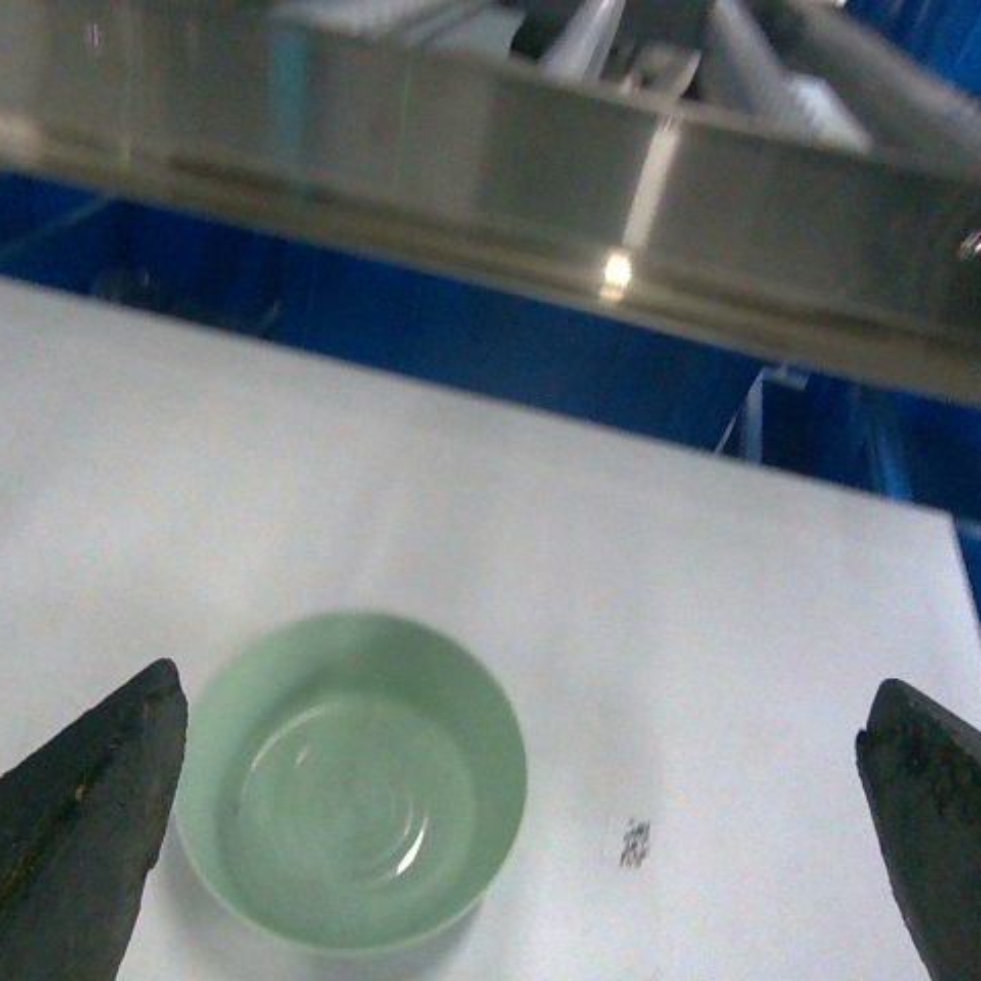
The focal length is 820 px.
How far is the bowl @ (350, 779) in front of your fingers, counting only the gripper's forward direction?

approx. 14cm

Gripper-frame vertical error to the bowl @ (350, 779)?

down by 18cm

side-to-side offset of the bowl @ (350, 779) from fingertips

left by 5cm

